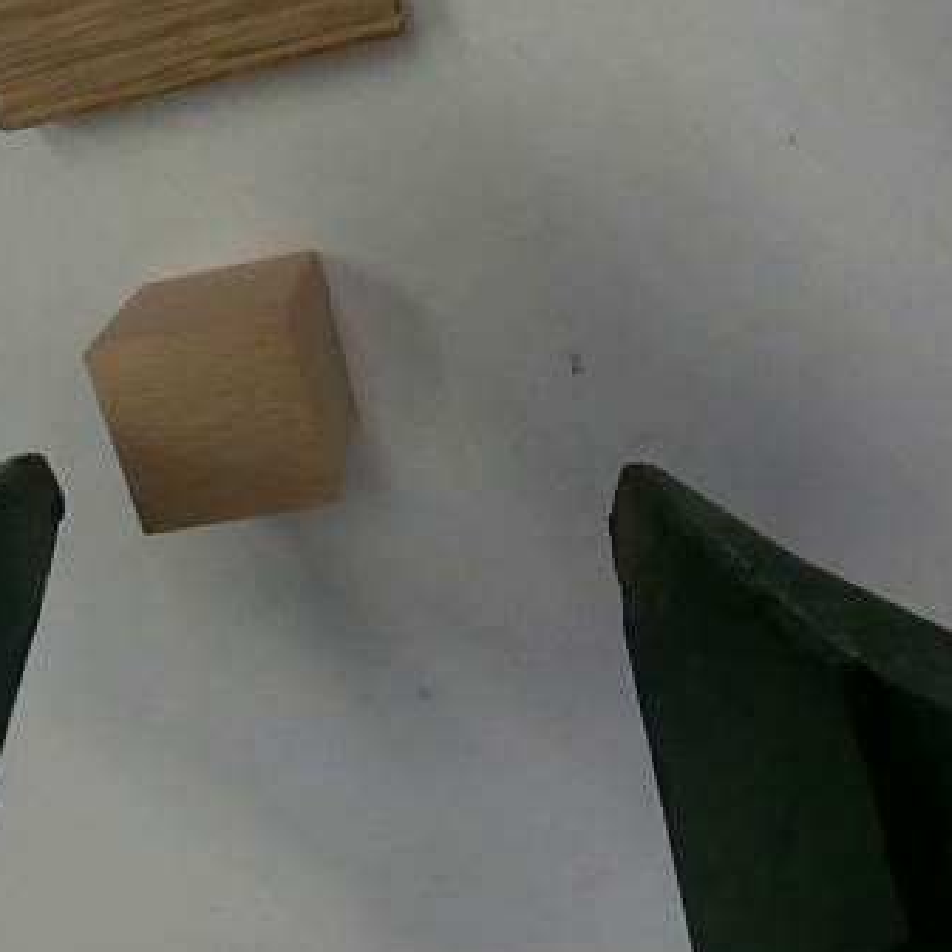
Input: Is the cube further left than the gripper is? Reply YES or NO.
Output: YES.
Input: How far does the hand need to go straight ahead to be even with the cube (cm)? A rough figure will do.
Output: Approx. 1 cm.
